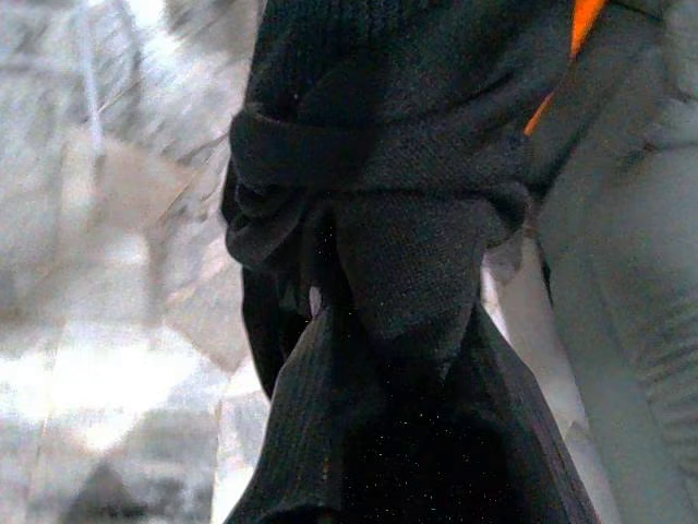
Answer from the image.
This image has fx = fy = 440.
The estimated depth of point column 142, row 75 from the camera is 104.6 cm.
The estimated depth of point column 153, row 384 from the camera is 72.6 cm.
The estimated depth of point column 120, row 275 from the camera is 81.4 cm.
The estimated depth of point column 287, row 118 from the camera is 7.3 cm.
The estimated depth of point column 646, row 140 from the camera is 65.7 cm.
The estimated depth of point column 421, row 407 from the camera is 6.2 cm.
